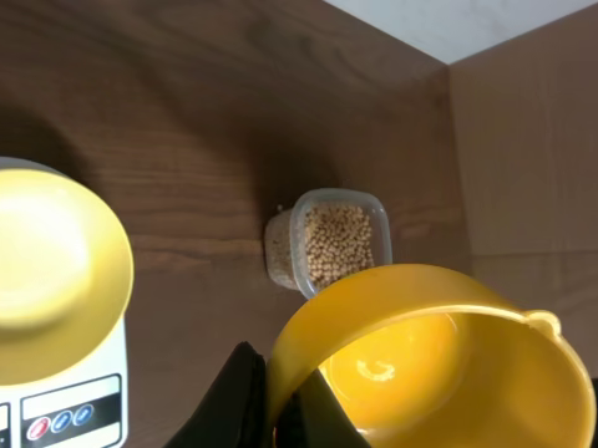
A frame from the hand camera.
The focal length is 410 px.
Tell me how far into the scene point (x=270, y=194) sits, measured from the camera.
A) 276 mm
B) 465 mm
B)

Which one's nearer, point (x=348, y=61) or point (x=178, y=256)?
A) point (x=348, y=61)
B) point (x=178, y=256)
B)

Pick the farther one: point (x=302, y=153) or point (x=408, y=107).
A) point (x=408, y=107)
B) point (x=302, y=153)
A)

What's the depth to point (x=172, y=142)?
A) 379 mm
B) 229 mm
A)

